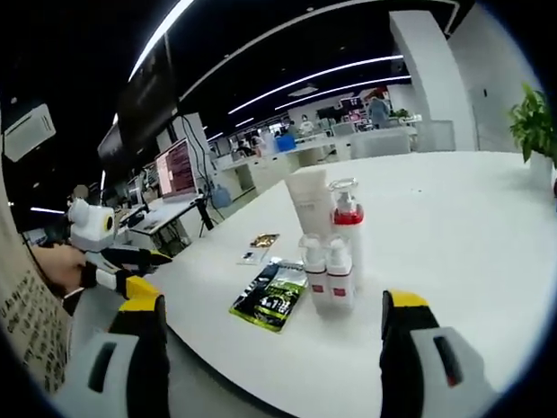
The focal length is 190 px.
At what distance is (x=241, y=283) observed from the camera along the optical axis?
0.36m

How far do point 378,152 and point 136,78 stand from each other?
4.494 ft

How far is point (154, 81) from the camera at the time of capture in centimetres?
43.1

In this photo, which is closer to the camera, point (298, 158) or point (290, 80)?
point (298, 158)

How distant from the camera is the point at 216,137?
497.1 cm

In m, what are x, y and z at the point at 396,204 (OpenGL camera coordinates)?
(0.321, 0.013, -0.442)

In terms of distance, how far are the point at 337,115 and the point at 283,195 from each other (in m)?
4.28

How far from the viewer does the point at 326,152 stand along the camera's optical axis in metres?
4.17

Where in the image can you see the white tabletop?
(455, 229)

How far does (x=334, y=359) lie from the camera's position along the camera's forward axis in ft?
0.54

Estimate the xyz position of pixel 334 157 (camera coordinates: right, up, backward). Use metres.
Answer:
(1.254, 1.141, -3.984)

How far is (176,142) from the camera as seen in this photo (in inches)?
25.51

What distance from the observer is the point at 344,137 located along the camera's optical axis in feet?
7.55

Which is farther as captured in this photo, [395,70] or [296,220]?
[395,70]

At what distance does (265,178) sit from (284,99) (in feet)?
10.85

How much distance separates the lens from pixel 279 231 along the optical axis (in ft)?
1.71

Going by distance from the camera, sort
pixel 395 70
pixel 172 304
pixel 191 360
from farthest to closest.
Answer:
pixel 395 70 → pixel 172 304 → pixel 191 360

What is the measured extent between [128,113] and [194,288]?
802mm
